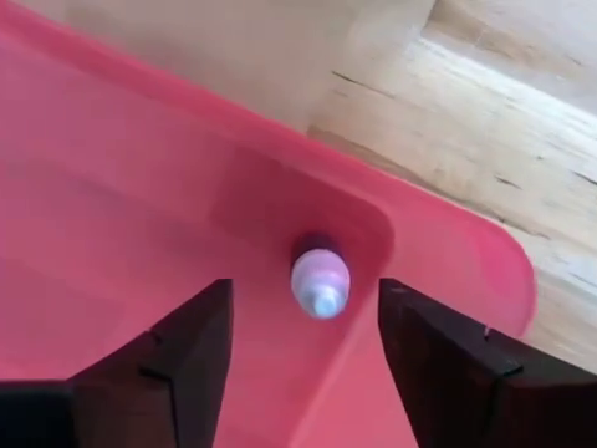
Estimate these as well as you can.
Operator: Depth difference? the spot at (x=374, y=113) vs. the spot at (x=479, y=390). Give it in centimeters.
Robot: roughly 7.9 cm
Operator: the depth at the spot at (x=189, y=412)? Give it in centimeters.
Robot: roughly 6.7 cm
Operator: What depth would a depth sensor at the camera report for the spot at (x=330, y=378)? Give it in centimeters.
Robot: roughly 16.3 cm
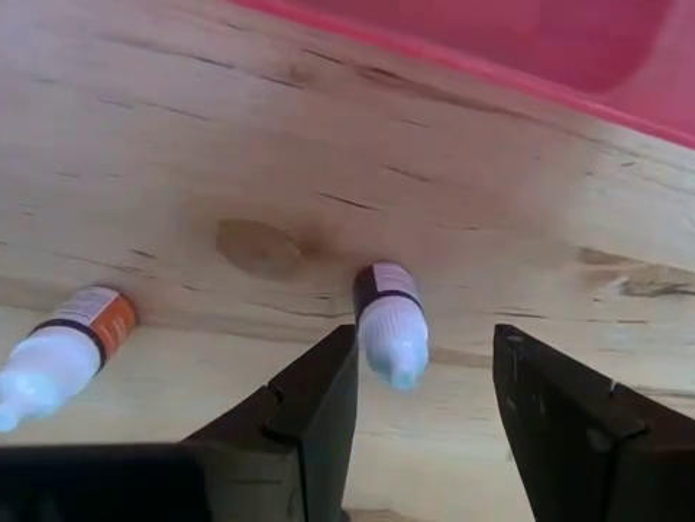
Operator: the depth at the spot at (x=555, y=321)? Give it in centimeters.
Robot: roughly 15.2 cm
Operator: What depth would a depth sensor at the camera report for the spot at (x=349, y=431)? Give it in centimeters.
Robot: roughly 9.4 cm
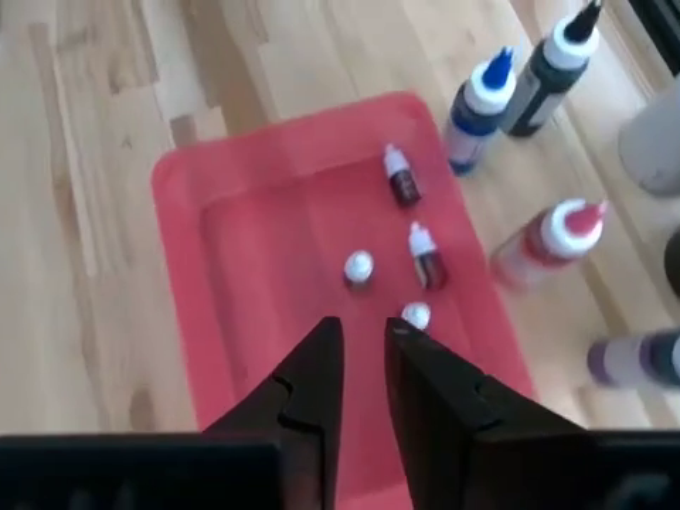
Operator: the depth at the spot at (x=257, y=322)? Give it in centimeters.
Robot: roughly 33.2 cm
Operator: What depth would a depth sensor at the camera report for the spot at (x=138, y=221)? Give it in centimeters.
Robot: roughly 35.4 cm
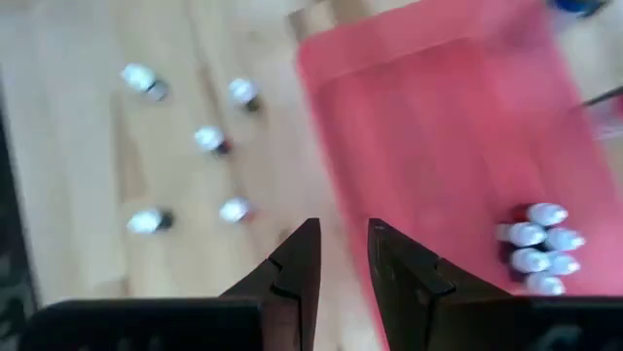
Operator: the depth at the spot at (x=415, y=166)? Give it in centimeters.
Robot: roughly 29.1 cm
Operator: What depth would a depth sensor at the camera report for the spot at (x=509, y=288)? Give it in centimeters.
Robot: roughly 26.9 cm
